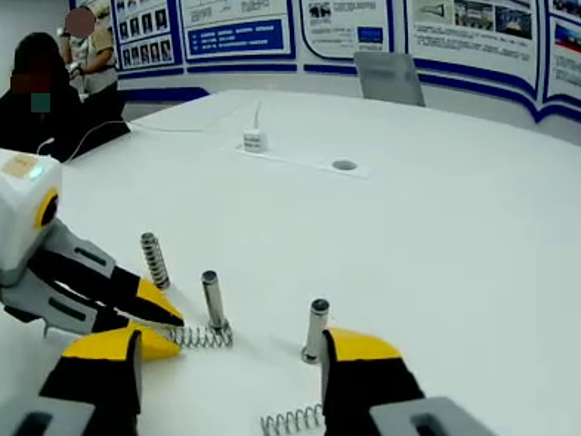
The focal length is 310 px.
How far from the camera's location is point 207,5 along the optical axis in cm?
221.8

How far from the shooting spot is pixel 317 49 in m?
2.07

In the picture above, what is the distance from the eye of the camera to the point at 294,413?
17.6 centimetres

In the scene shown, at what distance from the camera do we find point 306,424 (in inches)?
6.56

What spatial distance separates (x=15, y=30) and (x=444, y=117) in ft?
16.51

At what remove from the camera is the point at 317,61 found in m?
2.13

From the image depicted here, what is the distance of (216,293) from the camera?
21.1 cm

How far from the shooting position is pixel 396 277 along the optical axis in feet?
0.94

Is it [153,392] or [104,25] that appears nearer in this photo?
[153,392]

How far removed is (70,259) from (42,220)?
0.186 feet

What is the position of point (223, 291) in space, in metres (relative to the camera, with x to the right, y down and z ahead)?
(-0.058, 0.068, 0.273)

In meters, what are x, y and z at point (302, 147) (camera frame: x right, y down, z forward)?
(0.025, -0.135, 0.588)

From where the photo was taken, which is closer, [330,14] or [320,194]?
[320,194]

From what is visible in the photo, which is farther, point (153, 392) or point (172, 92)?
point (172, 92)

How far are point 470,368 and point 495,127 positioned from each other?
0.83 m

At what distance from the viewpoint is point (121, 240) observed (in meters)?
0.33

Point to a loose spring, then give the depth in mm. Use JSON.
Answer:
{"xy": [290, 421], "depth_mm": 171}

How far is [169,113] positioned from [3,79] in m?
4.13
